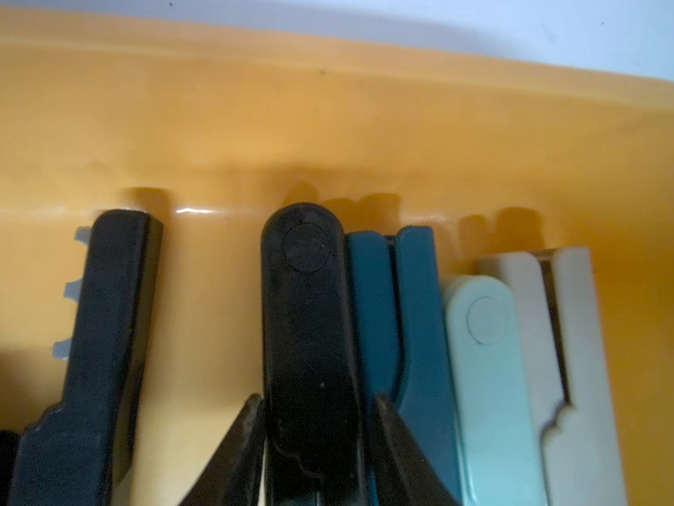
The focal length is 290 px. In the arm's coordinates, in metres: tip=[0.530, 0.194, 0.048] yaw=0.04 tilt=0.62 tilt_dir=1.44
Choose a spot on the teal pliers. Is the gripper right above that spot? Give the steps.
Teal pliers: pixel (397, 309)
Spot straight below the gripper: (321, 408)
Error right in the image: about 0.028 m
Error up in the image: about 0.030 m
Image right, in the arm's axes = (cos(yaw), sin(yaw)) = (cos(0.04), sin(0.04)) = (0.999, 0.040)
Image up, in the arm's axes = (-sin(yaw), cos(yaw)) = (-0.040, 0.999)
Move = error right * image right + error up * image up = 0.028 * (0.999, 0.040) + 0.030 * (-0.040, 0.999) = (0.027, 0.031) m
Goal = tip + move = (0.530, 0.194) + (0.027, 0.031) = (0.557, 0.225) m
Distance to move = sqrt(0.027^2 + 0.031^2) = 0.041 m
Lined up (within 0.02 m)? 0.041 >= 0.02, so no
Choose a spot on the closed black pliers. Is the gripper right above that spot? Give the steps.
Closed black pliers: pixel (306, 322)
Spot straight below the gripper: (321, 408)
Error right in the image: about -0.006 m
Error up in the image: about 0.026 m
Image right, in the arm's axes = (cos(yaw), sin(yaw)) = (cos(0.04), sin(0.04)) = (0.999, 0.040)
Image up, in the arm's axes = (-sin(yaw), cos(yaw)) = (-0.040, 0.999)
Move = error right * image right + error up * image up = -0.006 * (0.999, 0.040) + 0.026 * (-0.040, 0.999) = (-0.007, 0.026) m
Goal = tip + move = (0.530, 0.194) + (-0.007, 0.026) = (0.523, 0.220) m
Distance to move = sqrt((-0.007)^2 + 0.026^2) = 0.027 m
Lined up (within 0.02 m)? 0.027 >= 0.02, so no
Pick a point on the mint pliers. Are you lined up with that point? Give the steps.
Mint pliers: pixel (488, 368)
Spot straight below the gripper: (321, 408)
Error right in the image: about 0.062 m
Error up in the image: about 0.010 m
Image right, in the arm's axes = (cos(yaw), sin(yaw)) = (cos(0.04), sin(0.04)) = (0.999, 0.040)
Image up, in the arm's axes = (-sin(yaw), cos(yaw)) = (-0.040, 0.999)
Move = error right * image right + error up * image up = 0.062 * (0.999, 0.040) + 0.010 * (-0.040, 0.999) = (0.062, 0.012) m
Goal = tip + move = (0.530, 0.194) + (0.062, 0.012) = (0.592, 0.206) m
Distance to move = sqrt(0.062^2 + 0.012^2) = 0.063 m
Lined up (within 0.02 m)? 0.063 >= 0.02, so no
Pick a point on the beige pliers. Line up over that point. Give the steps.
Beige pliers: pixel (569, 326)
Spot straight below the gripper: (321, 408)
Error right in the image: about 0.099 m
Error up in the image: about 0.023 m
Image right, in the arm's axes = (cos(yaw), sin(yaw)) = (cos(0.04), sin(0.04)) = (0.999, 0.040)
Image up, in the arm's axes = (-sin(yaw), cos(yaw)) = (-0.040, 0.999)
Move = error right * image right + error up * image up = 0.099 * (0.999, 0.040) + 0.023 * (-0.040, 0.999) = (0.098, 0.027) m
Goal = tip + move = (0.530, 0.194) + (0.098, 0.027) = (0.628, 0.221) m
Distance to move = sqrt(0.098^2 + 0.027^2) = 0.102 m
Lined up to begin with (within 0.02 m)? 0.102 >= 0.02, so no
